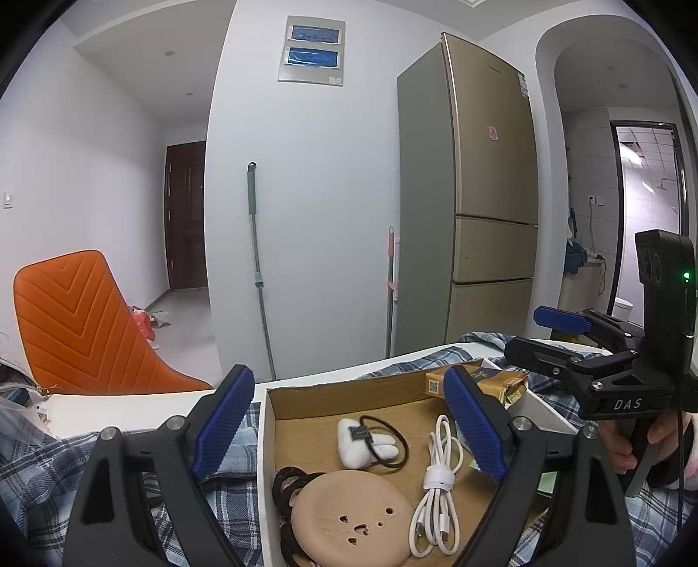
Looking at pixel (545,265) and pixel (268,81), the one further back is pixel (545,265).
Pixel (562,316) is at a depth of 0.187 m.
Seen from the camera, pixel (392,65) lies at a depth of 1.073 m.
From the camera's viewpoint, the farther of pixel (227,191) and pixel (403,169) is pixel (403,169).
